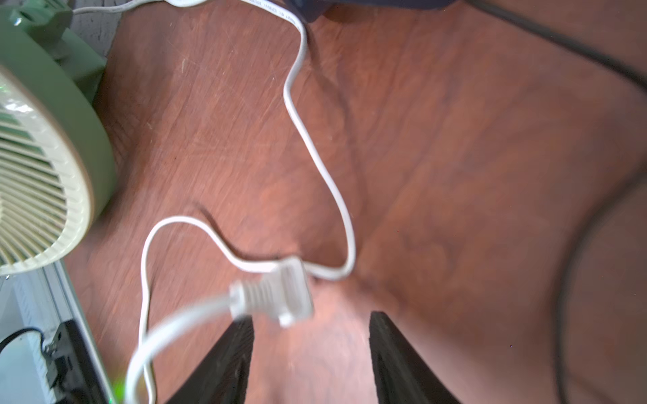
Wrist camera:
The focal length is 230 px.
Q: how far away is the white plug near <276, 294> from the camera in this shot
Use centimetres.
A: Around 11.3 centimetres
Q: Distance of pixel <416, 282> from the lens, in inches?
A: Around 4.3 inches
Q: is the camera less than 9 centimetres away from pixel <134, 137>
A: No
